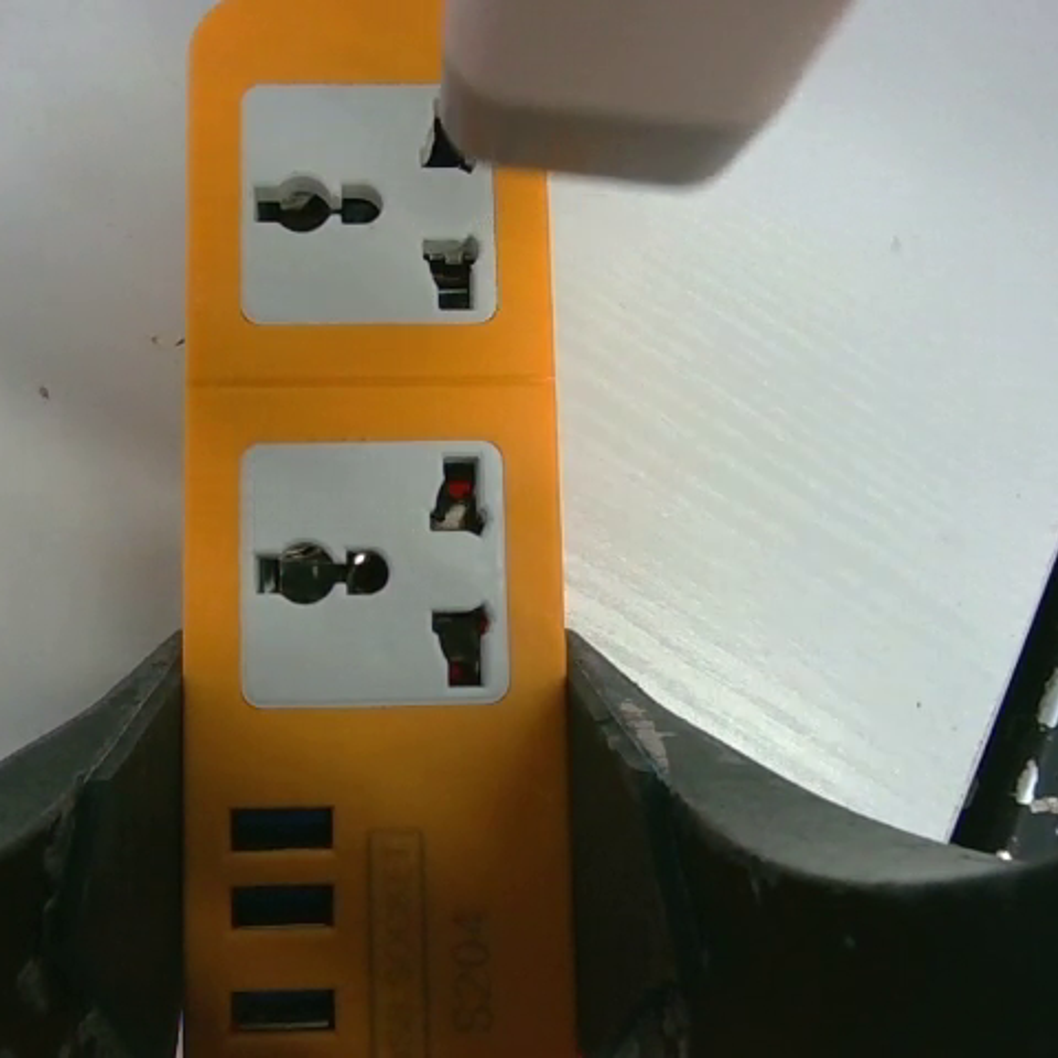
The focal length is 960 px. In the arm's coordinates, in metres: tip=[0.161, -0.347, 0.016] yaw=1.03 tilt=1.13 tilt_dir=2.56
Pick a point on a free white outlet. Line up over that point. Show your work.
Free white outlet: pixel (375, 574)
Spot straight below the gripper: (381, 651)
Gap right in the image ~ -0.004 m
Gap up in the image ~ 0.006 m
Image right, in the arm's axes = (cos(yaw), sin(yaw)) = (cos(1.03), sin(1.03)) = (0.515, 0.857)
Image up, in the arm's axes = (-sin(yaw), cos(yaw)) = (-0.857, 0.515)
Move = gap right * image right + gap up * image up = -0.004 * (0.515, 0.857) + 0.006 * (-0.857, 0.515) = (-0.007, 0.000) m
Target = tip + move = (0.161, -0.347) + (-0.007, 0.000) = (0.154, -0.347) m
Distance to move = sqrt((-0.007)**2 + 0.000**2) = 0.007 m
Already lined up (within 0.02 m)? 0.007 < 0.02, so yes
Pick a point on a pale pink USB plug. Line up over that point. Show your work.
Pale pink USB plug: pixel (622, 89)
Spot straight below the gripper: (381, 651)
Gap right in the image ~ 0.007 m
Gap up in the image ~ 0.024 m
Image right, in the arm's axes = (cos(yaw), sin(yaw)) = (cos(1.03), sin(1.03)) = (0.515, 0.857)
Image up, in the arm's axes = (-sin(yaw), cos(yaw)) = (-0.857, 0.515)
Move = gap right * image right + gap up * image up = 0.007 * (0.515, 0.857) + 0.024 * (-0.857, 0.515) = (-0.017, 0.018) m
Target = tip + move = (0.161, -0.347) + (-0.017, 0.018) = (0.144, -0.329) m
Distance to move = sqrt((-0.017)**2 + 0.018**2) = 0.025 m
Already lined up (within 0.02 m)? 0.025 >= 0.02, so no
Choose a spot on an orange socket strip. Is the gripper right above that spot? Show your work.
Orange socket strip: pixel (382, 810)
Spot straight below the gripper: (381, 651)
Gap right in the image ~ -0.002 m
Gap up in the image ~ -0.023 m
Image right, in the arm's axes = (cos(yaw), sin(yaw)) = (cos(1.03), sin(1.03)) = (0.515, 0.857)
Image up, in the arm's axes = (-sin(yaw), cos(yaw)) = (-0.857, 0.515)
Move = gap right * image right + gap up * image up = -0.002 * (0.515, 0.857) + (-0.023) * (-0.857, 0.515) = (0.019, -0.014) m
Target = tip + move = (0.161, -0.347) + (0.019, -0.014) = (0.180, -0.361) m
Distance to move = sqrt(0.019**2 + (-0.014)**2) = 0.024 m
Lined up (within 0.02 m)? 0.024 >= 0.02, so no
